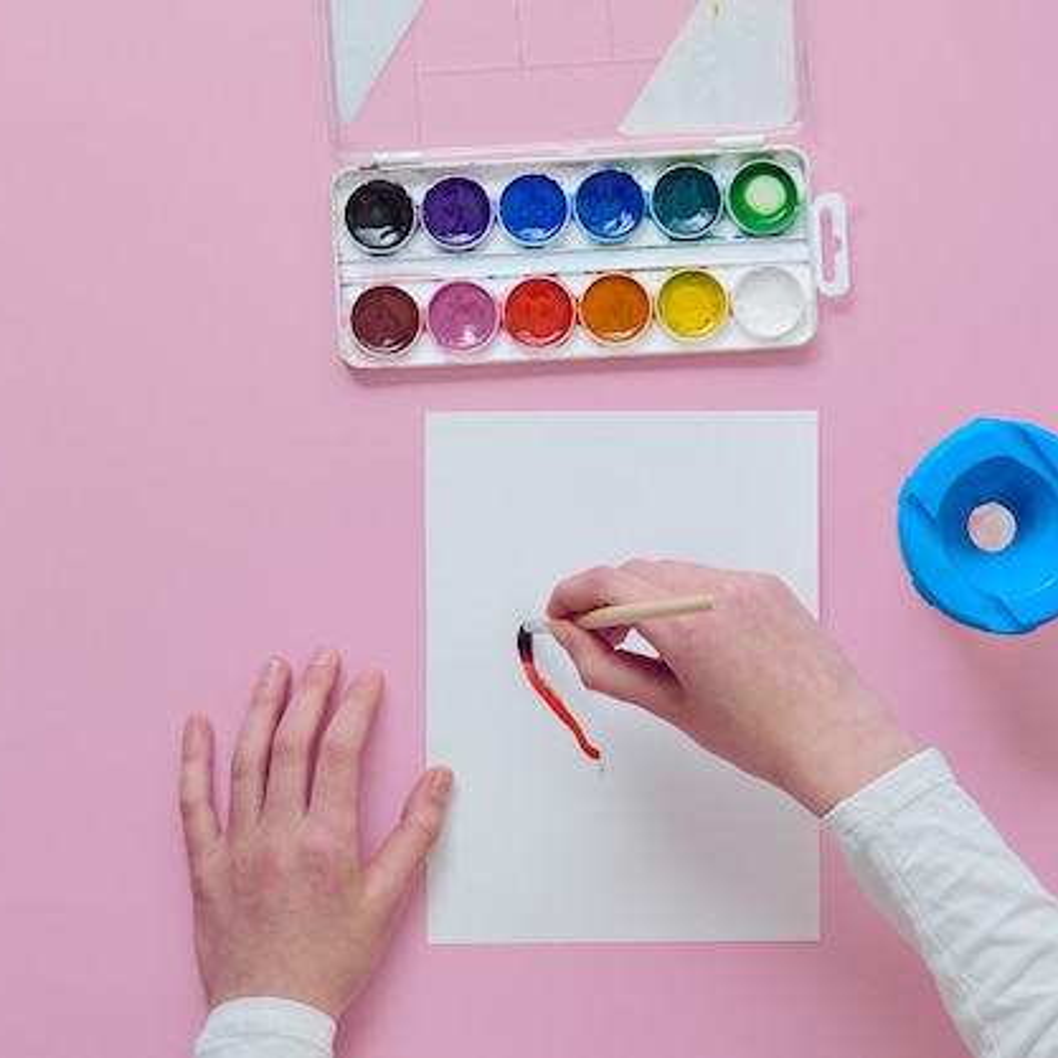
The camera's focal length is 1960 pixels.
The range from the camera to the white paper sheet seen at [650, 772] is 96 centimetres.
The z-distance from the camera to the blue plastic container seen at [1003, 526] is 93 centimetres.
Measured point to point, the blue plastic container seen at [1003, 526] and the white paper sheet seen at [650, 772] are 21 centimetres apart.
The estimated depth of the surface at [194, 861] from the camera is 95 centimetres.
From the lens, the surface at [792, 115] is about 96 centimetres away.
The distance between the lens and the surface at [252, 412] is 97 centimetres.
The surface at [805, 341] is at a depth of 96 centimetres.
